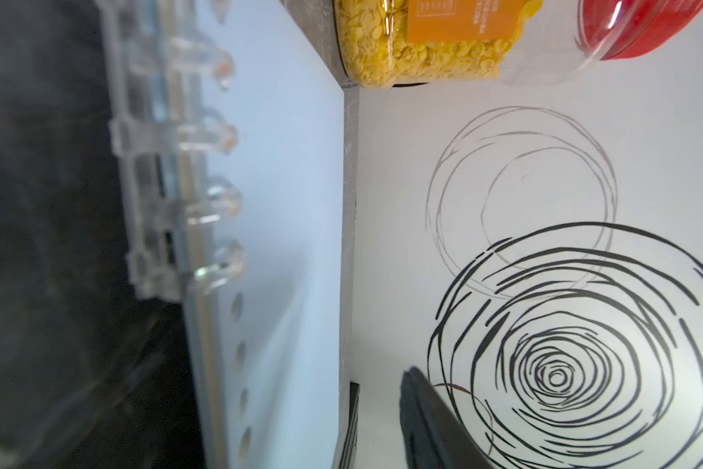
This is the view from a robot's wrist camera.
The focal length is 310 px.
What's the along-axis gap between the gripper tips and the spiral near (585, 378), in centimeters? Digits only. 17
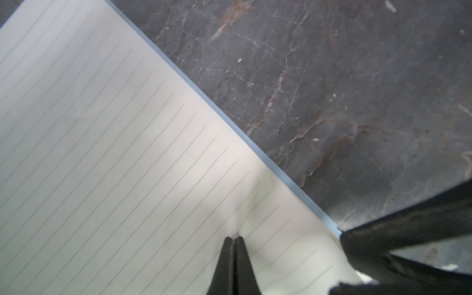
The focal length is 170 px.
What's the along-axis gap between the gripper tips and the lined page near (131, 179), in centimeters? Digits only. 2
